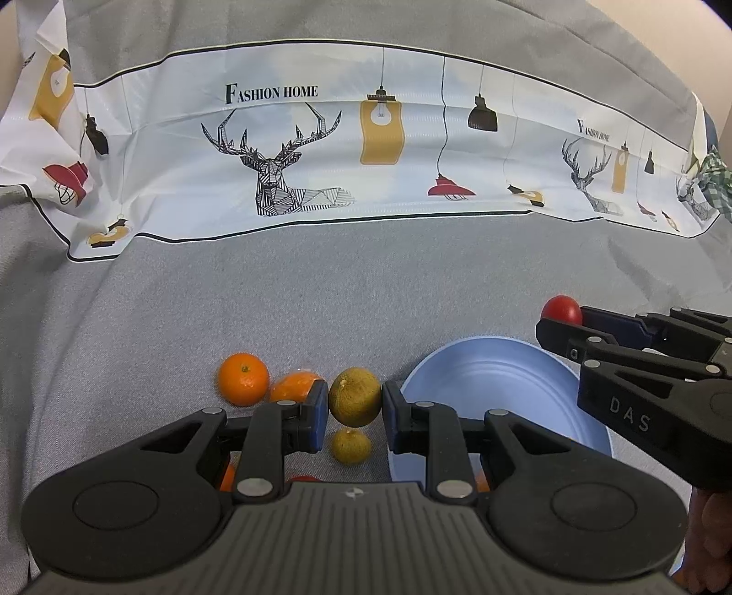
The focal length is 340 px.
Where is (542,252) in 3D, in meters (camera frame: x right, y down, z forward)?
(0.253, -0.074, 0.411)

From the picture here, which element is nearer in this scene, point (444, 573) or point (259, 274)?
point (444, 573)

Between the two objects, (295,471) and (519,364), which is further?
(519,364)

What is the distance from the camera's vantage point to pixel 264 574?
0.038 meters

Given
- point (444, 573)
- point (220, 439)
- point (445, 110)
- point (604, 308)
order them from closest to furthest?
point (444, 573), point (220, 439), point (604, 308), point (445, 110)

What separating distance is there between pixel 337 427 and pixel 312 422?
5.79 inches

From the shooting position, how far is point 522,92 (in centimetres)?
45.0

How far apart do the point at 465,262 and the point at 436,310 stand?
87mm

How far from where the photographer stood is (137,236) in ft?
1.025

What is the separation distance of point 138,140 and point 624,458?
68.9 cm

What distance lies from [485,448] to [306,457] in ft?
0.547

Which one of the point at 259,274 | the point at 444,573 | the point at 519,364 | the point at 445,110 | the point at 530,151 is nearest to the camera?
the point at 444,573

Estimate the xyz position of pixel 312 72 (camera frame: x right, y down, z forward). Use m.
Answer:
(-0.061, -0.319, 0.382)

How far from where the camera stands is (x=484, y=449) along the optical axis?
0.300 feet

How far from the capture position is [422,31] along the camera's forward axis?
1.220ft

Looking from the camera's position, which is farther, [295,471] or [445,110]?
[445,110]

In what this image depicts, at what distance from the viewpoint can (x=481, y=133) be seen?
0.475 m

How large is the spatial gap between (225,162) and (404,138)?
0.852 feet

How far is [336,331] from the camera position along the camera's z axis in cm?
29.9

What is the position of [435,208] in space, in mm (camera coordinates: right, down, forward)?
(107, -134, 442)

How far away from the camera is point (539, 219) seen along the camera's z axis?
461 millimetres

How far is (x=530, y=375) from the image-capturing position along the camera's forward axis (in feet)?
0.913

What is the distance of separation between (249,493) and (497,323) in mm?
314
